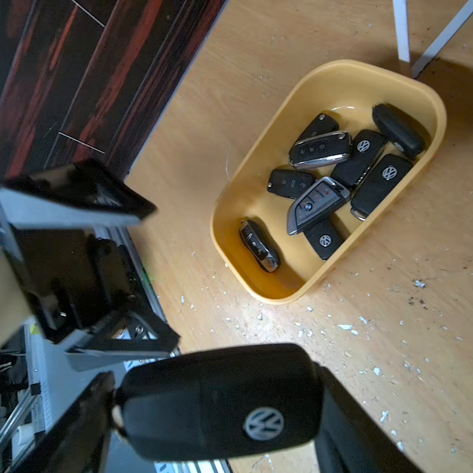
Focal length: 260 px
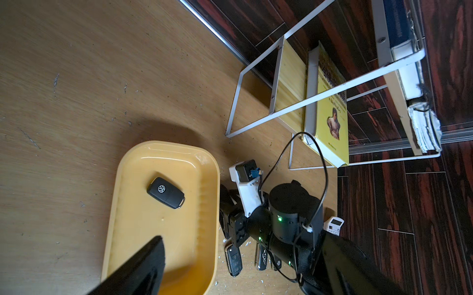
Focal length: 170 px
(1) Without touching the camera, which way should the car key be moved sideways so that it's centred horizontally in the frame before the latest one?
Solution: left
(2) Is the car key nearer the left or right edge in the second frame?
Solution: left
